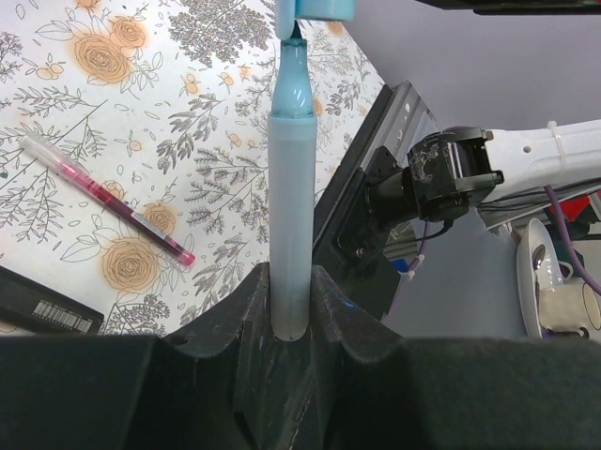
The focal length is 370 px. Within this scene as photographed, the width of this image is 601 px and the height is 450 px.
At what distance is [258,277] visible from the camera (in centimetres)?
12.3

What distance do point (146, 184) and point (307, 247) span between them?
215 mm

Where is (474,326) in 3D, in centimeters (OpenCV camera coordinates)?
(28.3, 15.4, 57.1)

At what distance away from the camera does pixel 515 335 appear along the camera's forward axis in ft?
2.149

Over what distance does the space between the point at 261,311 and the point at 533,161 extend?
0.365m

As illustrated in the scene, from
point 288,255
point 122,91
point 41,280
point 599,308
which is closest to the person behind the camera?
point 288,255

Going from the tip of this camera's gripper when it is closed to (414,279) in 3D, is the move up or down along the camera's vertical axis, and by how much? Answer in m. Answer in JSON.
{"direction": "down", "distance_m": 0.052}

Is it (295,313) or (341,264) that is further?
(341,264)

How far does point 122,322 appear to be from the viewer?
25.4 cm

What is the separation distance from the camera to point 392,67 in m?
0.629

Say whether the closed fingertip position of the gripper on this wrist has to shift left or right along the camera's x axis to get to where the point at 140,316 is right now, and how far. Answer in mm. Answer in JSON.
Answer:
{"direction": "left", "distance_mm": 108}

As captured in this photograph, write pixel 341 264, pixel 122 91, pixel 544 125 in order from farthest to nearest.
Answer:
pixel 544 125 > pixel 341 264 > pixel 122 91

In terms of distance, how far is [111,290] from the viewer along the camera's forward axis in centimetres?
25.5

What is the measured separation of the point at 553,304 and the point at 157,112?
772mm

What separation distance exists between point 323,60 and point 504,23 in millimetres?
275

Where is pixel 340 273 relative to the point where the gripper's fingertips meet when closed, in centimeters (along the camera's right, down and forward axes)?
(5.4, 3.2, 25.8)

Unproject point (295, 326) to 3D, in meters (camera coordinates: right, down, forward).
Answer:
(0.001, 0.035, 0.131)

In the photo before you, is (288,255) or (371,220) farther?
(371,220)

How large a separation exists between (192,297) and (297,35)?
9.28 inches

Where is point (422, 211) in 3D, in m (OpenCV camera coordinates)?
(0.138, -0.018, 0.395)

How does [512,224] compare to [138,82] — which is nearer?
[138,82]

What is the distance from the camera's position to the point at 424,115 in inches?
25.80

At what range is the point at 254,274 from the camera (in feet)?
0.418

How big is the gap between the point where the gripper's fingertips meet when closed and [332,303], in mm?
51

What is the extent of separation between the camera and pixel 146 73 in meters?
0.318

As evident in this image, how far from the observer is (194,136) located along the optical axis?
0.333 meters

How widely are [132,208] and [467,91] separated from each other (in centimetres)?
58.4
